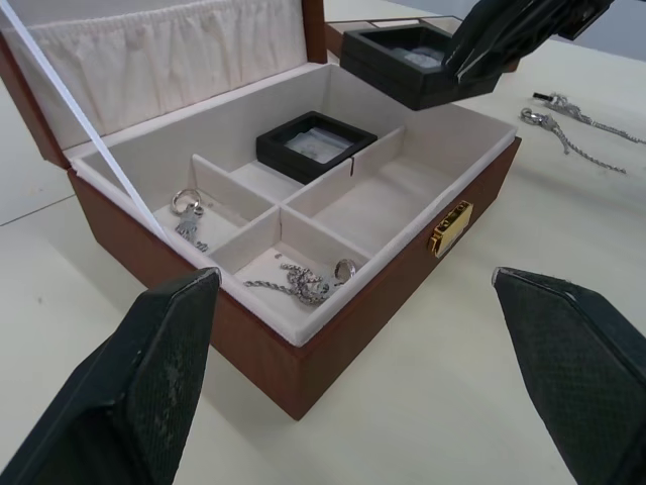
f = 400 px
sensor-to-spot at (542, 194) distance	0.31 m.
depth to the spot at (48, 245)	0.24 m.
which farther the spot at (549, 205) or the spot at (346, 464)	The spot at (549, 205).
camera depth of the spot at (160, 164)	0.25 m.
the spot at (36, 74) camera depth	0.21 m.
